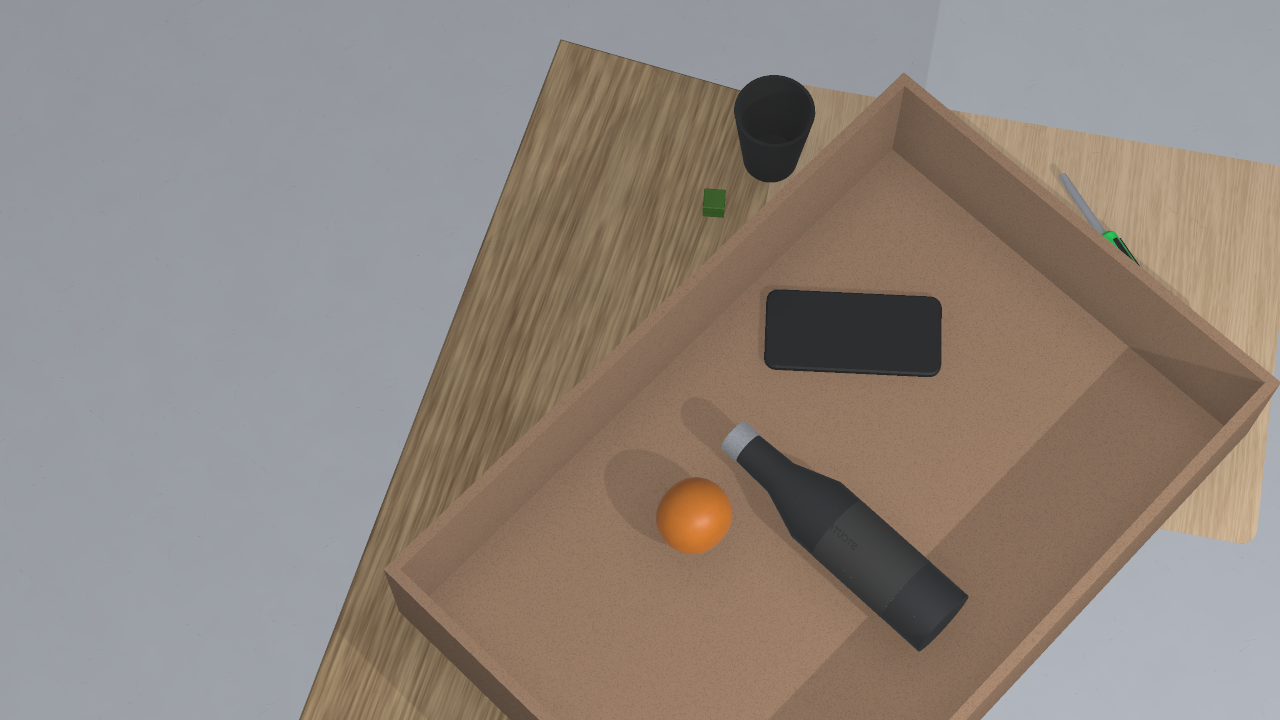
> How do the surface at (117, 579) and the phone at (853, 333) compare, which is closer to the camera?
The phone at (853, 333) is the nearer one.
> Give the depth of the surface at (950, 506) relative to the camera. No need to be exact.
That's 2.0 meters.
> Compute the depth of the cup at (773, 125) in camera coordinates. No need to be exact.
It's about 2.1 meters away.
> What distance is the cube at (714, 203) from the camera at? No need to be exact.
Around 2.1 meters.
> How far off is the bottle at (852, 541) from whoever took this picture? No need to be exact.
Estimated at 1.9 meters.
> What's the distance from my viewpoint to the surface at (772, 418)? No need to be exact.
It's 2.0 meters away.
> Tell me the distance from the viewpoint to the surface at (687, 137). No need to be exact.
The surface at (687, 137) sits about 2.1 meters away.
